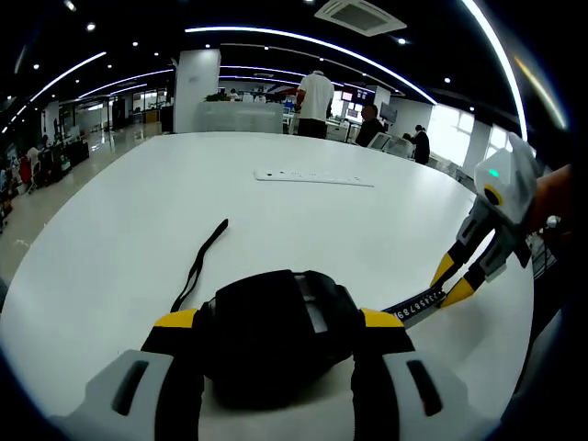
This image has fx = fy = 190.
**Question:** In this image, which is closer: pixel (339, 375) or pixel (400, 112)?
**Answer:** Between pixel (339, 375) and pixel (400, 112), the one closer to the camera is pixel (339, 375).

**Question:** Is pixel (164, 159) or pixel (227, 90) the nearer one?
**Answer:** Looking at pixel (164, 159) and pixel (227, 90), what sits nearer the lens is pixel (164, 159).

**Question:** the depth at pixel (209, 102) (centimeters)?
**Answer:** The distance between the lens and pixel (209, 102) is 78.7 cm.

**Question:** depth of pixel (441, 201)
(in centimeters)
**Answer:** In camera coordinates, pixel (441, 201) has a depth of 50.6 cm.

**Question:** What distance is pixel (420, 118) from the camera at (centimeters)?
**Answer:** Seen from the camera, pixel (420, 118) lies at a depth of 465.4 cm.

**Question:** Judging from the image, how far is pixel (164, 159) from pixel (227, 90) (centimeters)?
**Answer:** Between pixel (164, 159) and pixel (227, 90), the distance is 656.4 cm.

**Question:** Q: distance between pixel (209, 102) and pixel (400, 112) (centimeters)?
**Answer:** The distance of pixel (209, 102) from pixel (400, 112) is about 736.2 cm.

